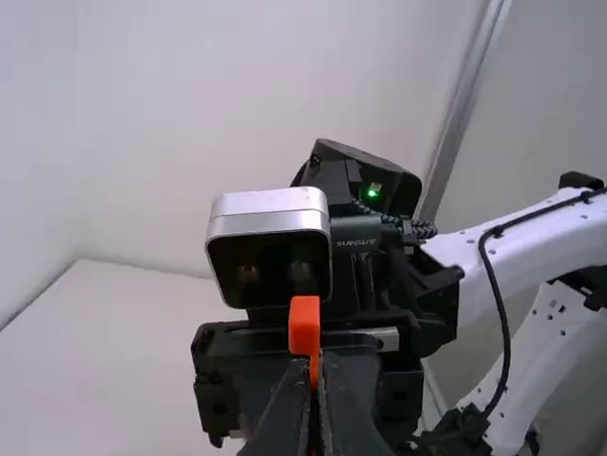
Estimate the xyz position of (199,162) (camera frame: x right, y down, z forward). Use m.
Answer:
(-0.229, -0.144, 0.879)

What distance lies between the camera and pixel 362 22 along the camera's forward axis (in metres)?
0.79

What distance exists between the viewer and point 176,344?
754 millimetres

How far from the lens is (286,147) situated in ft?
2.87

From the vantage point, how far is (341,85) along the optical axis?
0.83 m

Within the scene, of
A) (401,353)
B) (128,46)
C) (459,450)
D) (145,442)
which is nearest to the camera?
(401,353)

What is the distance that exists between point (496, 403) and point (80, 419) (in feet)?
1.82

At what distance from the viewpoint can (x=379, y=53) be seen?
2.681 feet

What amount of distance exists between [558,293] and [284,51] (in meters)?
0.66

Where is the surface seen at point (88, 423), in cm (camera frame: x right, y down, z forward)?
(-30.7, 27.8, 56.3)

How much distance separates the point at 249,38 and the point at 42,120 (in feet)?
1.36

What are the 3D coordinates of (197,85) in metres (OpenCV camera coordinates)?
(-0.218, -0.294, 0.821)

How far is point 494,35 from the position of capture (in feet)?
2.61

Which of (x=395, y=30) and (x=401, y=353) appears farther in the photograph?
(x=395, y=30)

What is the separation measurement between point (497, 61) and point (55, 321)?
102.2 centimetres

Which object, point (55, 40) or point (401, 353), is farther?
point (55, 40)

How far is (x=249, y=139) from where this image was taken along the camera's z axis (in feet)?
2.84

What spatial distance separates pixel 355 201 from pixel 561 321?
35.8 centimetres

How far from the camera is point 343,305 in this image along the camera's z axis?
171 millimetres

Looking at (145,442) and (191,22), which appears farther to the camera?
(191,22)

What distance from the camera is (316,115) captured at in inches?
33.63

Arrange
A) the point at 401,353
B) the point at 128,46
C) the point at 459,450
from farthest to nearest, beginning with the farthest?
1. the point at 128,46
2. the point at 459,450
3. the point at 401,353

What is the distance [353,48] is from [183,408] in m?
0.74
